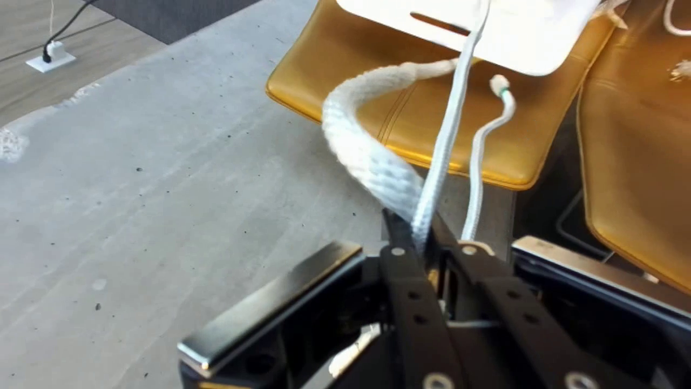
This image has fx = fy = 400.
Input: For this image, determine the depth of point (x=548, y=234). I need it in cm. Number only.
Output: 151.1
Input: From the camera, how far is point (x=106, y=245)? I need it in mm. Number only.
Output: 466
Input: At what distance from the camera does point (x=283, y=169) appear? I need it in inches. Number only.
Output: 25.0
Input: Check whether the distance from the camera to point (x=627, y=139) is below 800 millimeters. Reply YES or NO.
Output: YES
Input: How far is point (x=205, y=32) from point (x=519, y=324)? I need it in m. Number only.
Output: 0.887
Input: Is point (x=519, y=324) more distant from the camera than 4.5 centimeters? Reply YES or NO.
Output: YES
